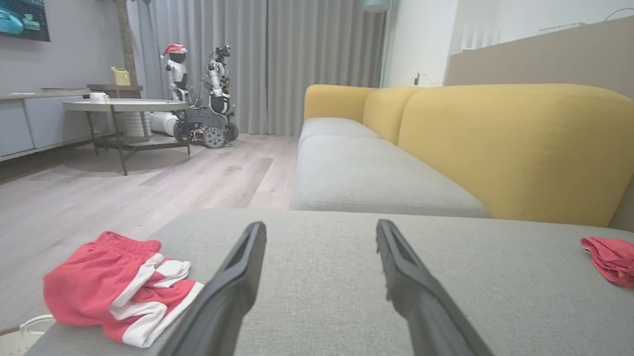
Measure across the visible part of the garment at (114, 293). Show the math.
Physical span ≈ 12.5 cm
Endpoints: (83, 326), (160, 245)
Span in the image = sqrt((160 - 83)^2 + (326 - 245)^2) = 112 px
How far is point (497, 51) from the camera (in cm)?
133.3
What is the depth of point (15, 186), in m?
1.551
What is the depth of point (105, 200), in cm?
146.6
